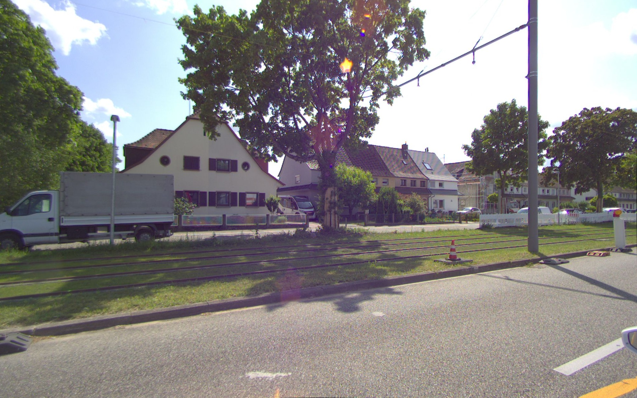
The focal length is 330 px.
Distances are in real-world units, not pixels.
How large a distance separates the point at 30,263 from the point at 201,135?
20211 mm

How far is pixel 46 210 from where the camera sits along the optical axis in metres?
11.5

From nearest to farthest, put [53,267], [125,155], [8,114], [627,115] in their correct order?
[53,267] → [8,114] → [125,155] → [627,115]

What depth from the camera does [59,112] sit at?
1194 cm

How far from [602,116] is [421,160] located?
21.8 m

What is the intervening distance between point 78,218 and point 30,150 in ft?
28.2

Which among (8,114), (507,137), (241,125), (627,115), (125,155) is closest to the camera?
(8,114)

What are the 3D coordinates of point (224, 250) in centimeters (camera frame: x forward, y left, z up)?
(1124, 330, -162)

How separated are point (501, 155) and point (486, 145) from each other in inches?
50.8

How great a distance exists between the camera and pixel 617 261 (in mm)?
9068

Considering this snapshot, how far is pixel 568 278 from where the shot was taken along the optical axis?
23.0ft

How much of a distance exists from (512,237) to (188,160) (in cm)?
2353

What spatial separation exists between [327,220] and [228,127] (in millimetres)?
15595

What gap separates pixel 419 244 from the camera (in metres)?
12.6

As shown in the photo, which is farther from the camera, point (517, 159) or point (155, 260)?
point (517, 159)

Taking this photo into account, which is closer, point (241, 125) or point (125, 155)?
point (241, 125)

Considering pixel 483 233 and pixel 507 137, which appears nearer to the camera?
pixel 483 233

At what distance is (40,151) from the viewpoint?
60.0ft

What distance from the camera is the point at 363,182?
3553cm

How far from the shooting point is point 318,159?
17.8 m

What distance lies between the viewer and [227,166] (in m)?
28.8

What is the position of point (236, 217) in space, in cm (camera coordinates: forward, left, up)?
(2718, 704, -124)

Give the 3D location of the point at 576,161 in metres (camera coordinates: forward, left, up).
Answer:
(33.00, -25.86, 3.89)
